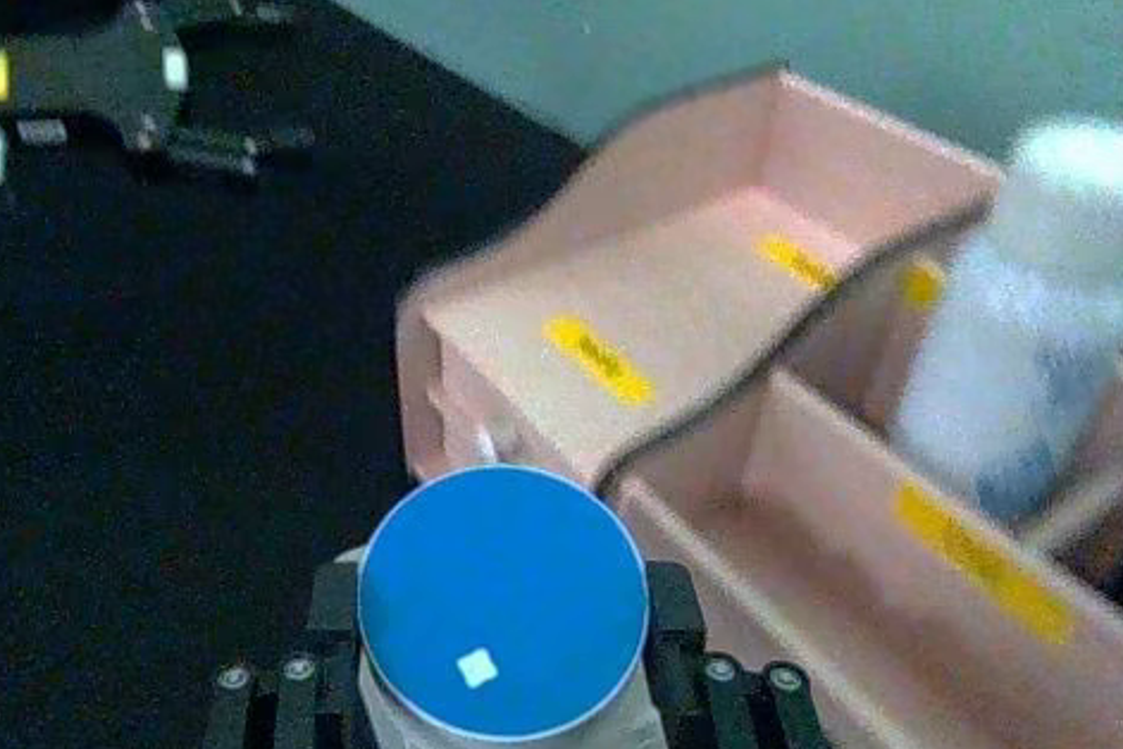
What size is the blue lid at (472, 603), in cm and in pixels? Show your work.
Physical size ≈ 4.5 cm
Opposite edges: (358, 603), (647, 603)
Size in pixels = 647 - 358 = 289 px
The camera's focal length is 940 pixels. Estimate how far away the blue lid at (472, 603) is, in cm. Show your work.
Distance from the camera = focal length · physical size / size in pixels = 940 · 4.5 / 289 = 14.6 cm
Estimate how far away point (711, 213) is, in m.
0.40
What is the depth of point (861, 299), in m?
0.29
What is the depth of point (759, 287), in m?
0.36
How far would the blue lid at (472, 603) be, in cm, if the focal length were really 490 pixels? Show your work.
Distance from the camera = focal length · physical size / size in pixels = 490 · 4.5 / 289 = 7.6 cm
